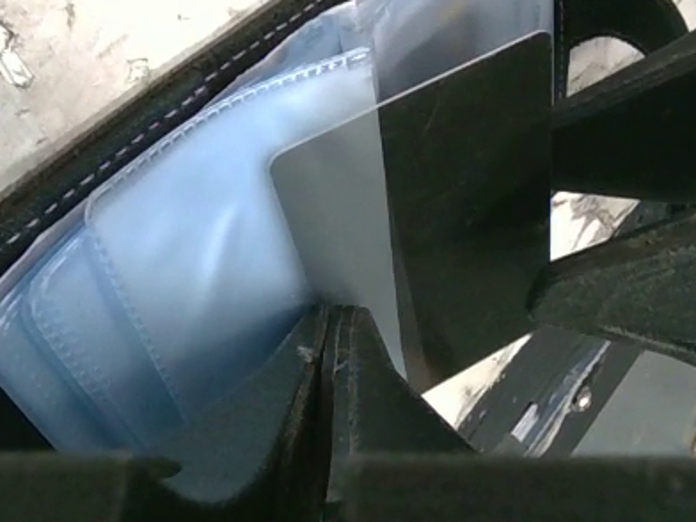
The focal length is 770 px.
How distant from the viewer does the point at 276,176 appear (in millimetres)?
121

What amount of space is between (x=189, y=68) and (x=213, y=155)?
1.3cm

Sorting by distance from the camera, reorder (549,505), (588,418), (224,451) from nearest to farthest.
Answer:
(549,505)
(224,451)
(588,418)

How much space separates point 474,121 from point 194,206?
0.182 ft

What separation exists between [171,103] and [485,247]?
7.6 cm

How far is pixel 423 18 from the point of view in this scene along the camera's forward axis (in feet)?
0.439

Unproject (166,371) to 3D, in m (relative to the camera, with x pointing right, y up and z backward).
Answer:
(-0.027, -0.017, -0.118)

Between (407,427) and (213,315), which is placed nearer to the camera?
(407,427)

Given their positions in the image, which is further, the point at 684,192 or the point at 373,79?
the point at 684,192

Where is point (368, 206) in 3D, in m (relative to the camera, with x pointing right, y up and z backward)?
(0.004, 0.010, -0.135)

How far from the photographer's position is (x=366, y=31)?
0.411 ft

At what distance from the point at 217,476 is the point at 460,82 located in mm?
86

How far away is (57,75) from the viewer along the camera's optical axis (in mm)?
96

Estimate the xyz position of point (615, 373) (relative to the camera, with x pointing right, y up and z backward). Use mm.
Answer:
(129, -54, -369)

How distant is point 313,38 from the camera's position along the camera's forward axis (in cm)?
12.0

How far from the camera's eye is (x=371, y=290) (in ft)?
0.483

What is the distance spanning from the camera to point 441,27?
0.452 ft

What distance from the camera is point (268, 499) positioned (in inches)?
2.43

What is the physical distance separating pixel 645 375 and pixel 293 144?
14.46 inches

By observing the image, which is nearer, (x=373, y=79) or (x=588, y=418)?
(x=373, y=79)

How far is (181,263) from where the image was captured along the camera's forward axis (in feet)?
0.374

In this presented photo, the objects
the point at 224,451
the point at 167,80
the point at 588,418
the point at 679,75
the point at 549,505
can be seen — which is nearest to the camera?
the point at 549,505

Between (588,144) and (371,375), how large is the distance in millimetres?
87
